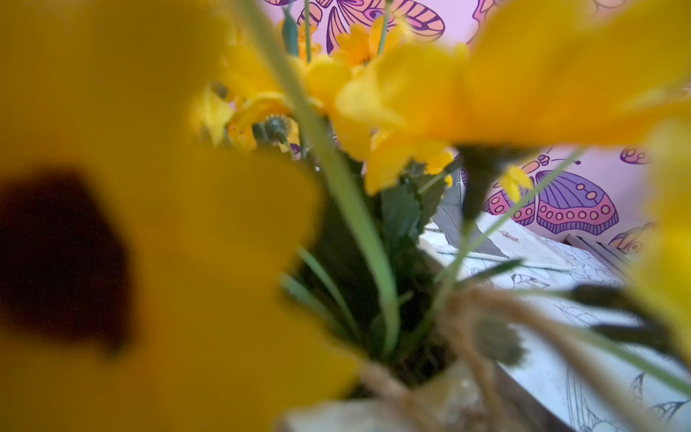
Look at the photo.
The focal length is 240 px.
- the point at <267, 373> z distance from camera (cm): 4
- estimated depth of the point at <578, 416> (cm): 14
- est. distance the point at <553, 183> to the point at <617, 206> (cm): 10
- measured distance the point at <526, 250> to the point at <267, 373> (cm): 37
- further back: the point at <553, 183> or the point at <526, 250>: point at <553, 183>
